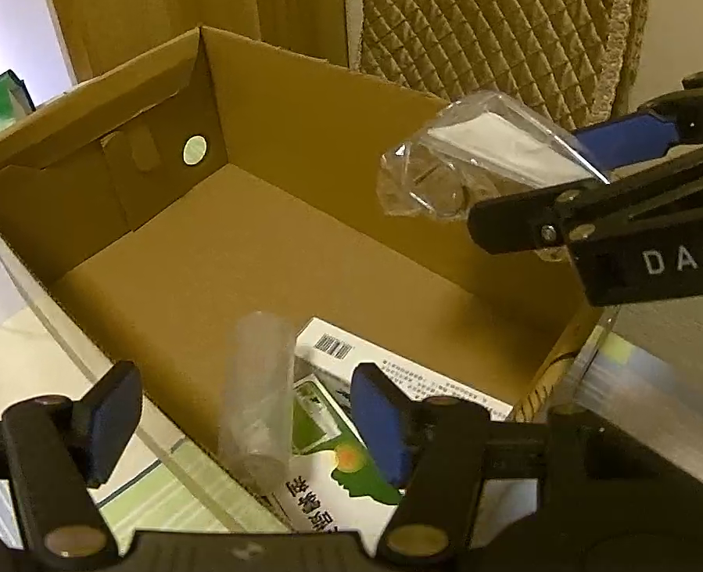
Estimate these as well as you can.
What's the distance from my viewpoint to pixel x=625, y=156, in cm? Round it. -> 20 cm.
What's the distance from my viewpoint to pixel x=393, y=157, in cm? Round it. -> 20 cm.
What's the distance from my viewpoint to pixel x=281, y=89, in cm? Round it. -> 38 cm.
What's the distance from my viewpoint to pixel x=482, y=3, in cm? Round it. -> 68 cm.
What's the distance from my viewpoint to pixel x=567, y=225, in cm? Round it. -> 15 cm.
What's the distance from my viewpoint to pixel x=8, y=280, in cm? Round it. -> 39 cm.
